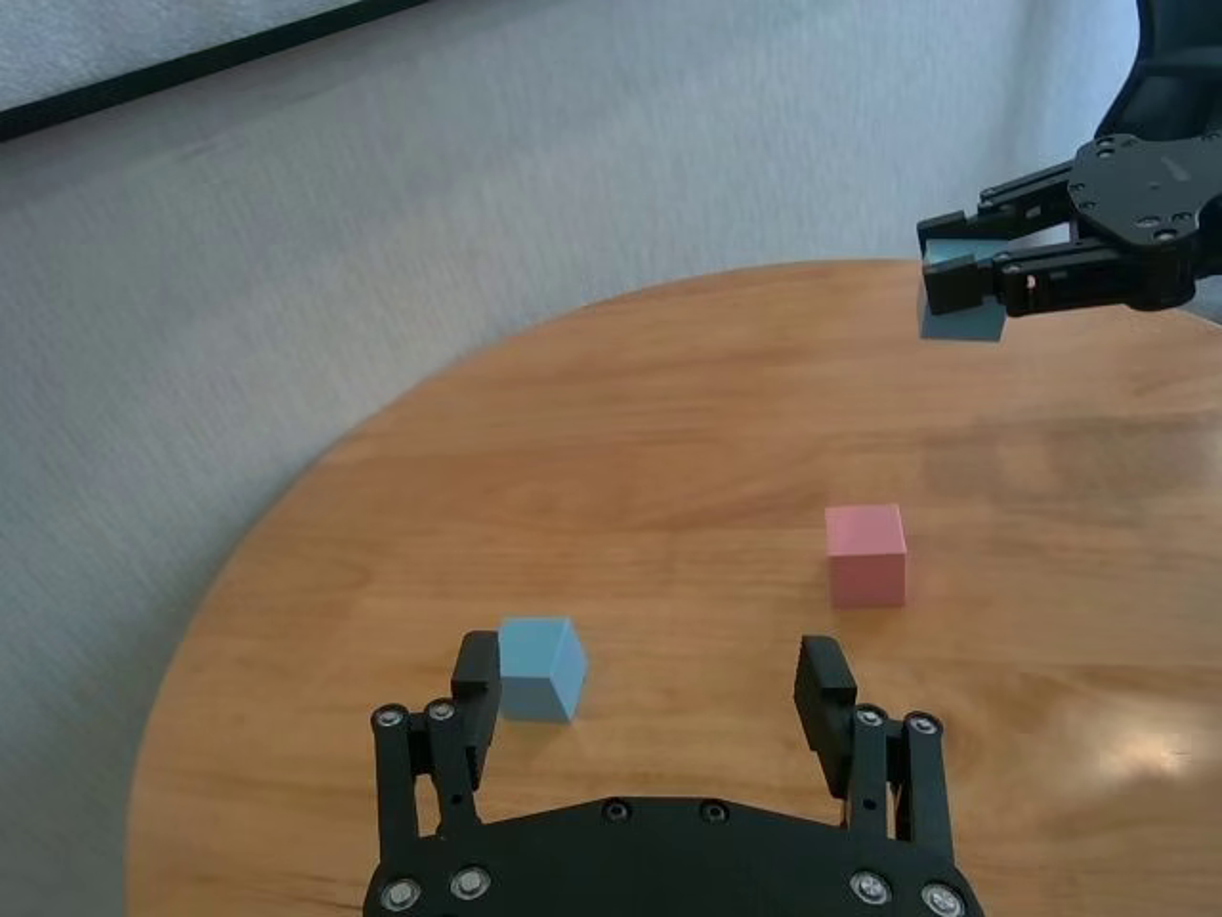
A grasp on the pink block at (867, 554) requires a jaw opening of about 3.0 cm.
The estimate for the length of the pink block at (867, 554) is 4.2 cm.
From the look of it, the pink block at (867, 554) is 29.7 cm from the camera.
Measured point to point, the pink block at (867, 554) and the light blue block at (543, 671) are 13.6 cm apart.
